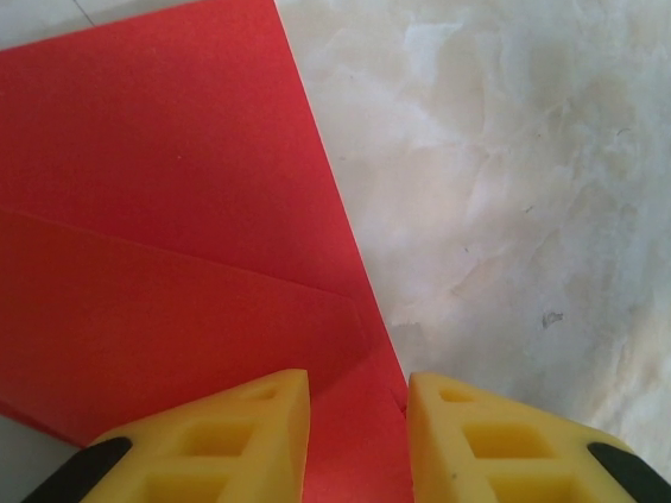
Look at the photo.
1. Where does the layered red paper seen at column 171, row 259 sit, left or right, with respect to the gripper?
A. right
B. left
B
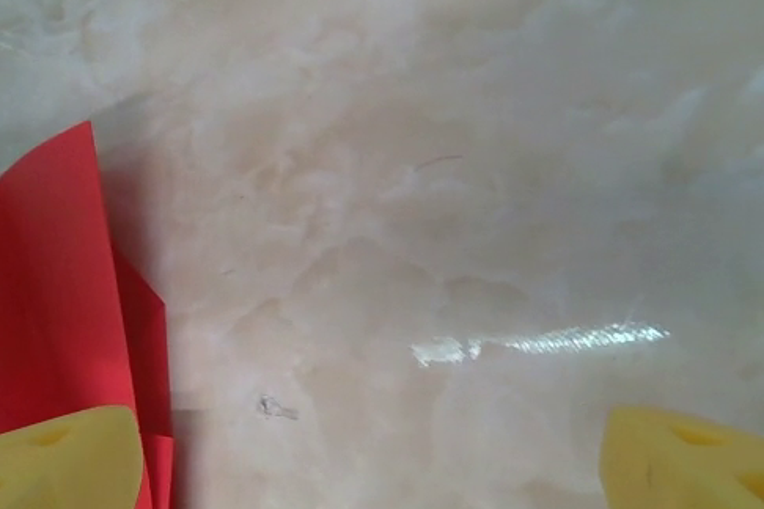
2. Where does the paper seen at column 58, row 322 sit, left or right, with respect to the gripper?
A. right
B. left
B
